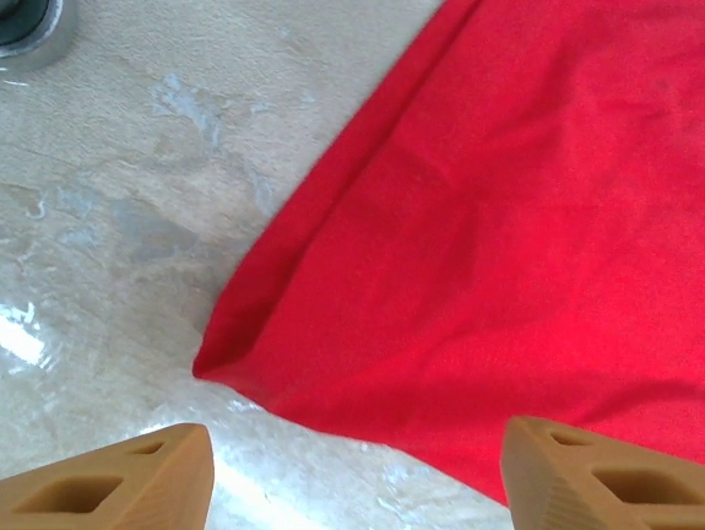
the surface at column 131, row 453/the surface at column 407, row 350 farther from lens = The surface at column 407, row 350
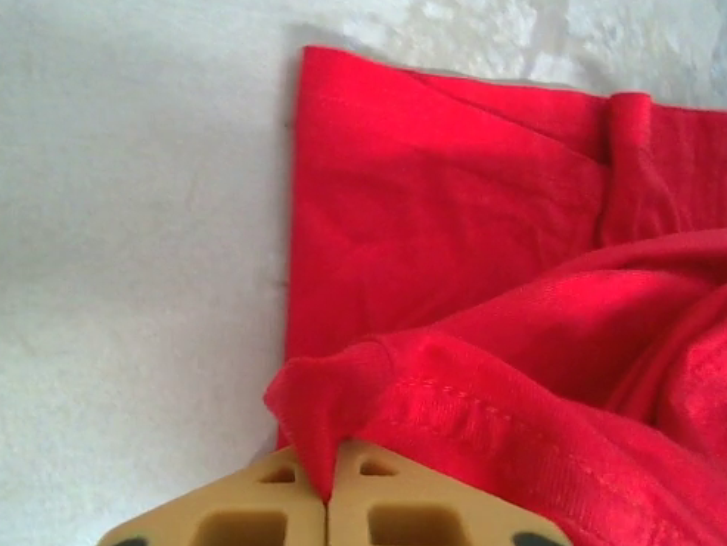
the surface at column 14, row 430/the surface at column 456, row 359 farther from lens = The surface at column 14, row 430
